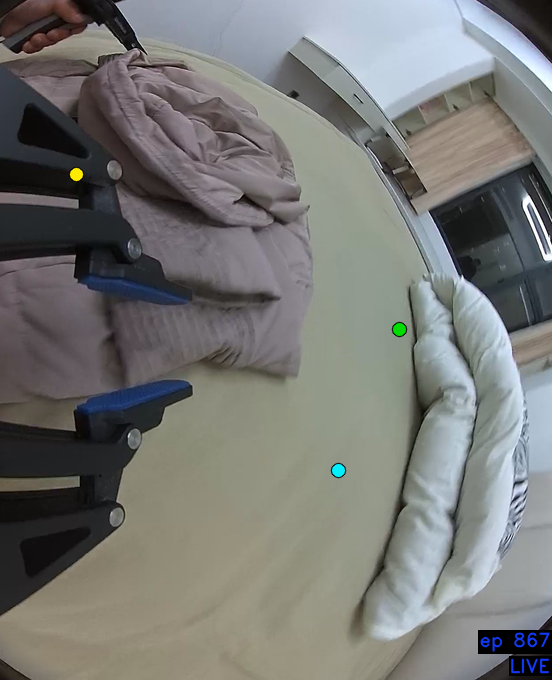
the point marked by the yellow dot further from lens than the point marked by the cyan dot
No

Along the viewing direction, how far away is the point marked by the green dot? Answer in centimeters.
The point marked by the green dot has a depth from the camera of 62.8cm.

